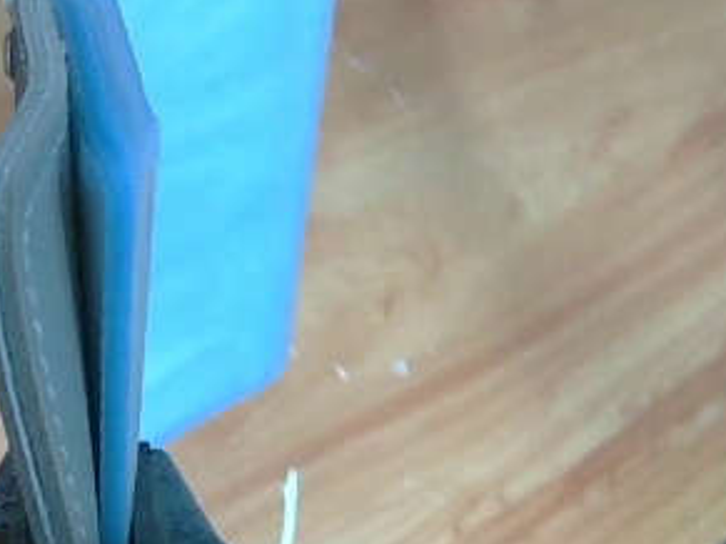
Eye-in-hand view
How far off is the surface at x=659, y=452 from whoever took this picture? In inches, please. roughly 18.9 in
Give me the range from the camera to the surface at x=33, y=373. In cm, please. roughly 8.4 cm
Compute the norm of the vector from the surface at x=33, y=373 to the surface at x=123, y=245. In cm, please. roughly 1.7 cm
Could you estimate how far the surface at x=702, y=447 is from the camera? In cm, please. roughly 49.7 cm
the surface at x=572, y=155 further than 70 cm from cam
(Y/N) N
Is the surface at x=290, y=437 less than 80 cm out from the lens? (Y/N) Y
